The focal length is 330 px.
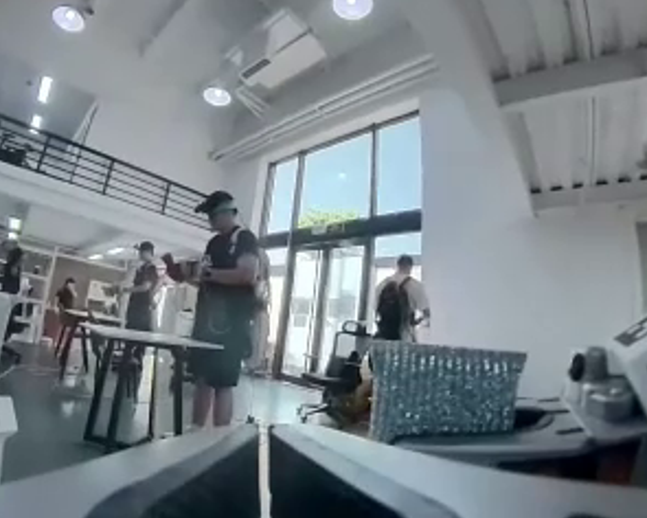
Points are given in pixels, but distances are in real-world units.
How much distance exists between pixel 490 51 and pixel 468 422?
216.5cm

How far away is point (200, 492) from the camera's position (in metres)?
0.070

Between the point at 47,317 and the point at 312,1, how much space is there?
6.075 m

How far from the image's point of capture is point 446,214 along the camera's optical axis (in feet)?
12.349

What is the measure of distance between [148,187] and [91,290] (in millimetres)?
2145

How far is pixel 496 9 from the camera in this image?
1.430 metres

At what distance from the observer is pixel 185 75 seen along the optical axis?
17.244 ft

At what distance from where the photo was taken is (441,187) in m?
3.851

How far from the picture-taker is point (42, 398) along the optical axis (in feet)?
6.498

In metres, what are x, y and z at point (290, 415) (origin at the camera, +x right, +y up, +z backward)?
(-0.303, -1.659, -3.270)

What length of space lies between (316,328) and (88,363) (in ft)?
10.523

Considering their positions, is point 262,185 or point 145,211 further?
point 262,185

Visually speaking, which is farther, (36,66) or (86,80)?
(86,80)

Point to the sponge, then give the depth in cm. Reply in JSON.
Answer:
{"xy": [446, 389], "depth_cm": 17.6}

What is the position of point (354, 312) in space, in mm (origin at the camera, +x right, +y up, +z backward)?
(442, -757, -4662)

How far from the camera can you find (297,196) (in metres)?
5.722

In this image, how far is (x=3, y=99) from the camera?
3316 millimetres

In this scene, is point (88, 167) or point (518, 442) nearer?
point (518, 442)
